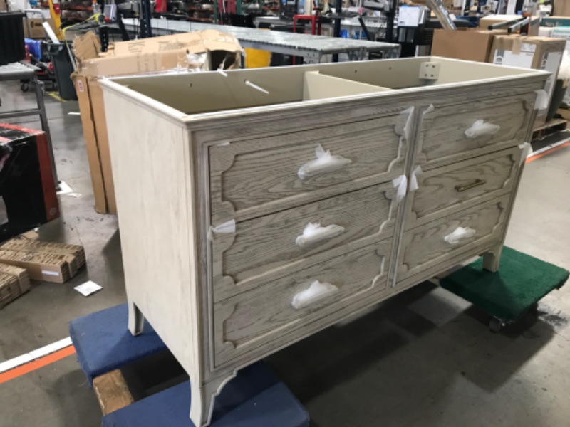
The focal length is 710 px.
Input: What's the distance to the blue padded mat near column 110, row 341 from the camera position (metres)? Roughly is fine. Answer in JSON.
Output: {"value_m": 2.9}
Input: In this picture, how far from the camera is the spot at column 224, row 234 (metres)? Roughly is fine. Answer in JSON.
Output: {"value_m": 2.3}
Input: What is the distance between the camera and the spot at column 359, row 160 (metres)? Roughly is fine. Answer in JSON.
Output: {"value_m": 2.5}
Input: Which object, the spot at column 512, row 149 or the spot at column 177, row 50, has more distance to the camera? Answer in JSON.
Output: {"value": "spot at column 177, row 50"}
